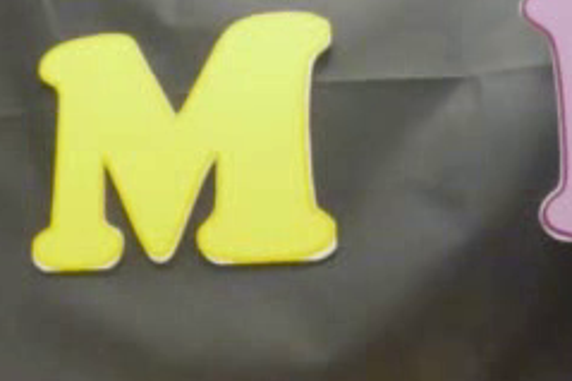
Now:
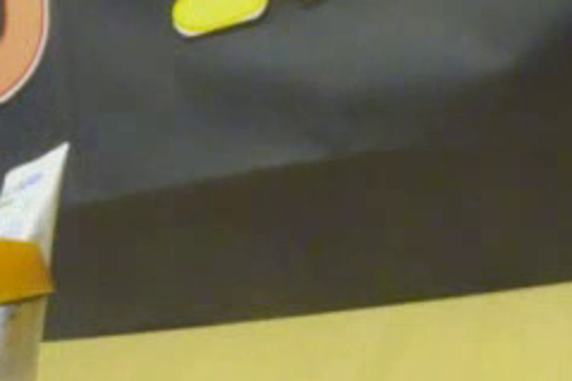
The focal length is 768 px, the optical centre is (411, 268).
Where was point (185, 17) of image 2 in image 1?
[43, 251]
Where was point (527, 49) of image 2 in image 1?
[346, 341]
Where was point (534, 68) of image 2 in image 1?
[350, 359]
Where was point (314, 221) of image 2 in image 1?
out of view
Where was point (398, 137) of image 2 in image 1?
out of view
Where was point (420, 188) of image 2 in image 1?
out of view
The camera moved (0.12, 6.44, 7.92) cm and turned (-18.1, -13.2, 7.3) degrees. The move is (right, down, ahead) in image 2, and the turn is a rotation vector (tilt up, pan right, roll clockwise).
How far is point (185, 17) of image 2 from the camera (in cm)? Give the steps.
Match in image 1: (43, 251)
Lens distortion: too large to triangulate
Depth ≈ 77.0 cm
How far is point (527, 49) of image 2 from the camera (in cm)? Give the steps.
Match in image 1: (346, 341)
Lens distortion: too large to triangulate
Depth ≈ 67.2 cm
